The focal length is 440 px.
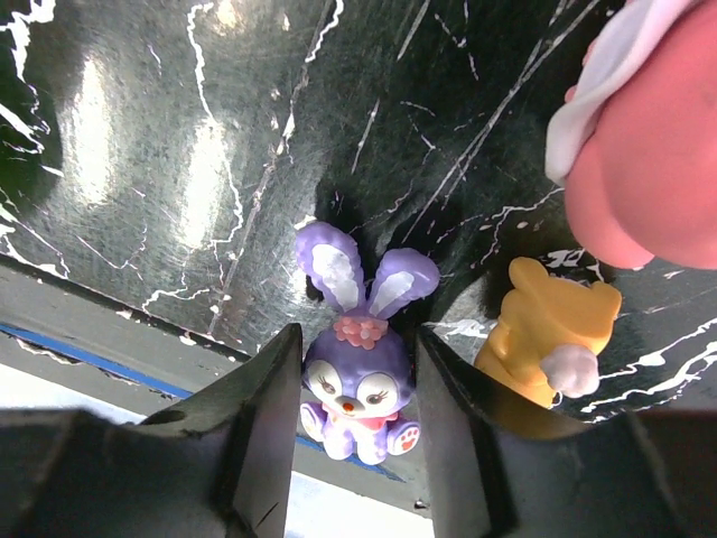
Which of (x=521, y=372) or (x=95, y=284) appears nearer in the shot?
(x=521, y=372)

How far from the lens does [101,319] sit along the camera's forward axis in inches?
7.57

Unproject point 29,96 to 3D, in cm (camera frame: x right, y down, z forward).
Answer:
(-8.4, -4.5, 11.0)

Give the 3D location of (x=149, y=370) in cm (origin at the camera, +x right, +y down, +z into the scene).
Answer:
(-10.9, 4.9, 22.2)

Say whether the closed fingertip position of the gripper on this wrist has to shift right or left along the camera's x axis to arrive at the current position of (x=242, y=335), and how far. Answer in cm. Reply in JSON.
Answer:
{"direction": "left", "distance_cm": 4.7}

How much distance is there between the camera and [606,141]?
6.3 cm

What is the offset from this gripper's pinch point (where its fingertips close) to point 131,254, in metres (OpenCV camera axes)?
(-0.079, -0.026, 0.003)

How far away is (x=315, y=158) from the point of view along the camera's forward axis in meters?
0.106

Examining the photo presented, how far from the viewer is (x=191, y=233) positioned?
0.449 ft

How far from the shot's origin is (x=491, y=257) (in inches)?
4.61

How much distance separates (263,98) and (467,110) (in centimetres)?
4.4

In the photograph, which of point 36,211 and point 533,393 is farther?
point 36,211

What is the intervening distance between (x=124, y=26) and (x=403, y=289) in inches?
3.45

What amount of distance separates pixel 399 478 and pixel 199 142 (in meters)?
0.223

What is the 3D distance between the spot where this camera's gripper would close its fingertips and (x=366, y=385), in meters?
0.027

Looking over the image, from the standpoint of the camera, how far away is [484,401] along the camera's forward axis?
80 millimetres

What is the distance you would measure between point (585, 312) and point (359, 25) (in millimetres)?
79

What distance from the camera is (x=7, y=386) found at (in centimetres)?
29.2

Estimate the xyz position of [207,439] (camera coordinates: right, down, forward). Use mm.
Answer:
(-19, 20, 53)

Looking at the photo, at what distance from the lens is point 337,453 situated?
152 mm

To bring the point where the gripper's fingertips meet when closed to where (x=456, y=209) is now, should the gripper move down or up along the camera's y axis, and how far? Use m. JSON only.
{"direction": "up", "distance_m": 0.035}

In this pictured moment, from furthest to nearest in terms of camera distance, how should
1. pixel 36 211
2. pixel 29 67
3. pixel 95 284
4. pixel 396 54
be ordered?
pixel 95 284 → pixel 36 211 → pixel 29 67 → pixel 396 54

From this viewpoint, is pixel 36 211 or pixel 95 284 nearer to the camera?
pixel 36 211

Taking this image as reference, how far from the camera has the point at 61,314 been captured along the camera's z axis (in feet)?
0.646

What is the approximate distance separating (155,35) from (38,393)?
0.291 meters

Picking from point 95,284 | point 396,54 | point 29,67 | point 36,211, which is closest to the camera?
point 396,54

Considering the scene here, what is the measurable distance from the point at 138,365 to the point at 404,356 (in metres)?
0.155
